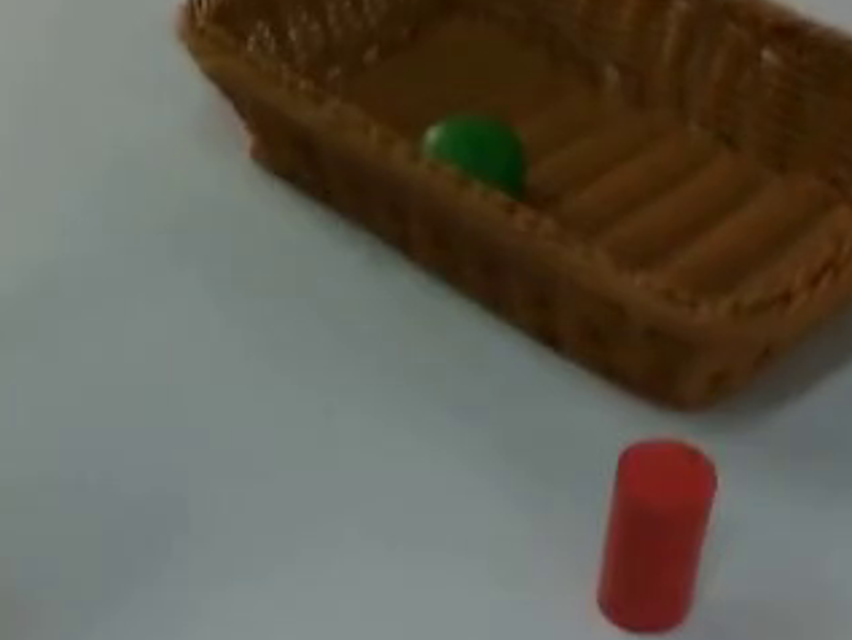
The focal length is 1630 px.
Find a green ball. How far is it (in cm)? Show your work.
Location: (474, 143)
Opposite edges: (432, 126), (524, 165)
Apparent span = √((524 − 432)² + (165 − 126)²) = 100 px
Real span ≈ 3.8 cm
Depth = focal length × real span / apparent span = 1630 × 3.8 / 100 = 61.9 cm
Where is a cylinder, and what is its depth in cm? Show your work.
Location: (665, 482)
Opposite edges: (607, 529), (703, 543)
Apparent span = √((703 − 607)² + (543 − 529)²) = 97 px
Real span ≈ 2.7 cm
Depth = focal length × real span / apparent span = 1630 × 2.7 / 97 = 45.4 cm
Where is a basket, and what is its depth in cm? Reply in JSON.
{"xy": [735, 165], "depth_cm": 67.9}
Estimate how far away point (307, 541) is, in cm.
54.4
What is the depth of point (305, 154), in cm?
65.1
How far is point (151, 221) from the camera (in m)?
0.677
